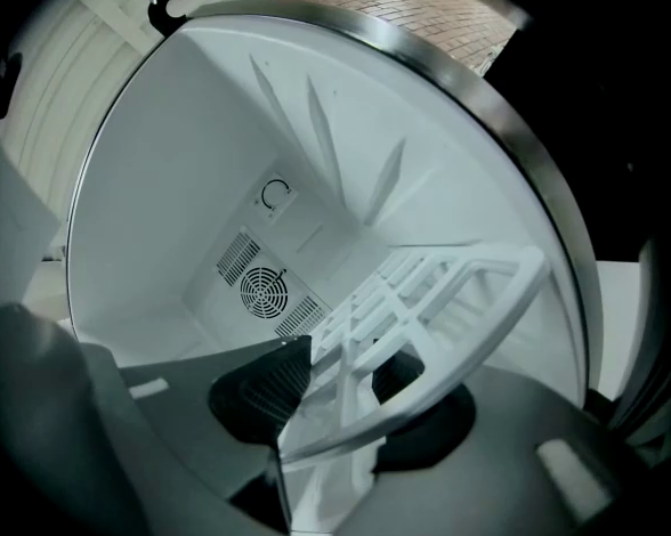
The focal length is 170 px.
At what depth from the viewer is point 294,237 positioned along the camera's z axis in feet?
0.808

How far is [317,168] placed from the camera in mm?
143

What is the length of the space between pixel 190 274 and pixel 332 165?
1.053 ft

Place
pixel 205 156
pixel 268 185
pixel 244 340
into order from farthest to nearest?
pixel 244 340 → pixel 268 185 → pixel 205 156

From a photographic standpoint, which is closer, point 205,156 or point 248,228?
point 205,156

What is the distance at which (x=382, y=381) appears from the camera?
7.7 cm

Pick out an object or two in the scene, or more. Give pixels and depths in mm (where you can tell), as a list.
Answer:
- round fan grille (261, 291): 258 mm
- shelf (457, 301)

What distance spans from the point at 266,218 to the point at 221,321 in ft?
0.664

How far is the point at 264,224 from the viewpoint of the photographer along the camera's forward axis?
0.248 m

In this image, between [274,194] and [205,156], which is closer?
[205,156]

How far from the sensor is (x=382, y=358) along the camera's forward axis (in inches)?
2.80

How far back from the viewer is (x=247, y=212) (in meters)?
0.248

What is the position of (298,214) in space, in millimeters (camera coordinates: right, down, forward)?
(-54, -77, 241)

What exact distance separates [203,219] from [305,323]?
0.218 meters

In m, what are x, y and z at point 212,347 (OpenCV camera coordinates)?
(-0.232, 0.153, 0.277)

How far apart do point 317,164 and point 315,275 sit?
154mm

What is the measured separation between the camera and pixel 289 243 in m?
0.248

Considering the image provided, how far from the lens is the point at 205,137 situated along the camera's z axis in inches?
4.95
